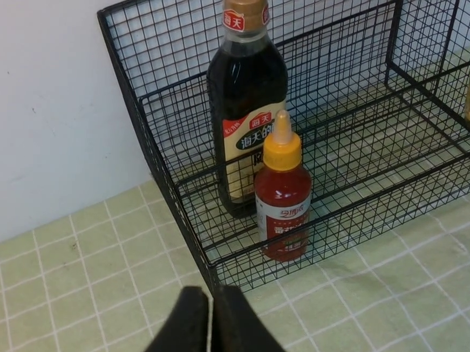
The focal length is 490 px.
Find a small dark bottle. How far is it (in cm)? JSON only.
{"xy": [246, 73], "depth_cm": 39.6}
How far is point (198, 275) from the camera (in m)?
0.554
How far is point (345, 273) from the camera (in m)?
0.529
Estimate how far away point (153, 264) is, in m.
0.571
